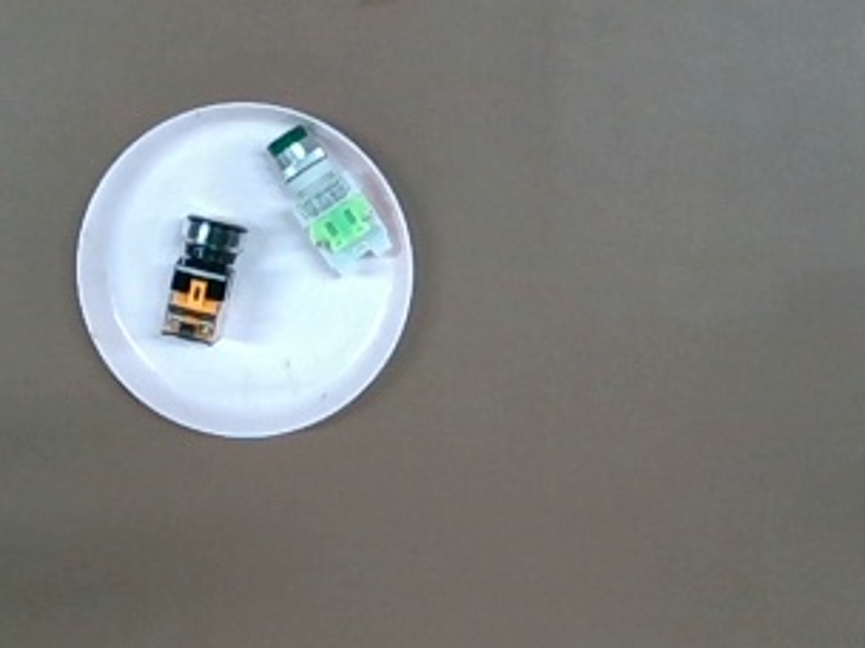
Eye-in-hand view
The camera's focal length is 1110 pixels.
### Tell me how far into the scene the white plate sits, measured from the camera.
around 624 millimetres

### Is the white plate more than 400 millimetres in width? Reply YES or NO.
NO

